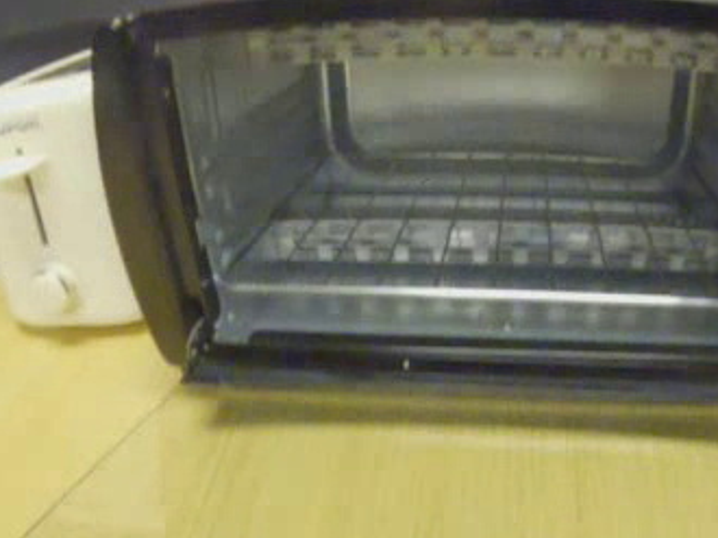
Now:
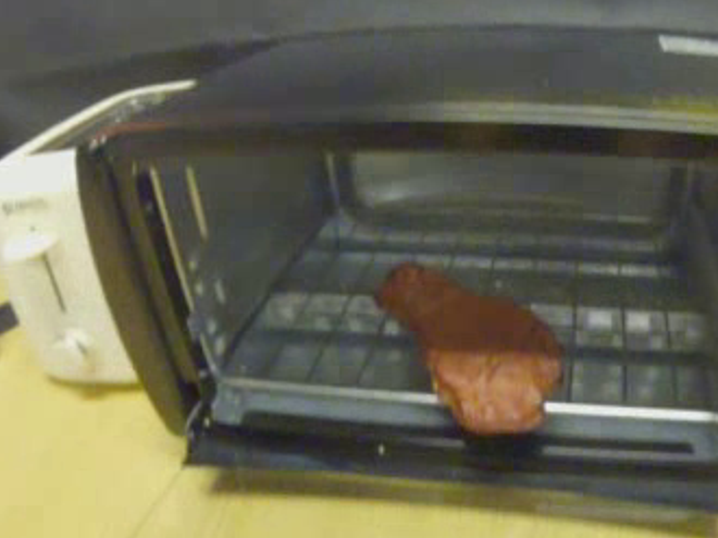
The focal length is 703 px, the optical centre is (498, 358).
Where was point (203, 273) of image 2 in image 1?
[213, 175]
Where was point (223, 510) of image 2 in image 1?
[226, 444]
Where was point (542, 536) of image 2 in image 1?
[584, 452]
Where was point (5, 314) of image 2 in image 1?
out of view
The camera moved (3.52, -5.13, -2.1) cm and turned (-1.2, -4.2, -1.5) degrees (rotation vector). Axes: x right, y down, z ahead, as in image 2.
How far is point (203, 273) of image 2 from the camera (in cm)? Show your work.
Same point in image 1: (213, 175)
Lens distortion: too large to triangulate
Depth by eye ≈ 30.0 cm
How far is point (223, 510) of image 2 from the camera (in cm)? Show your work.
Same point in image 1: (226, 444)
Lens distortion: too large to triangulate
Depth by eye ≈ 31.1 cm
